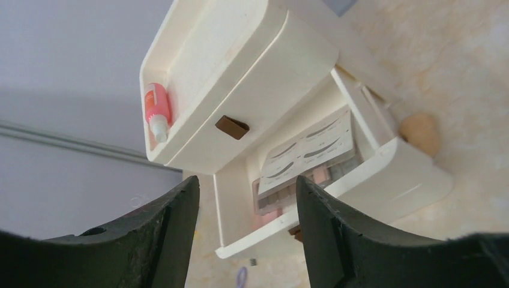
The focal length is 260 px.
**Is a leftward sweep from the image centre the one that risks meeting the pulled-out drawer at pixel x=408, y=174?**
no

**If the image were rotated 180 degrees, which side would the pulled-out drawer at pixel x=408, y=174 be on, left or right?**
left

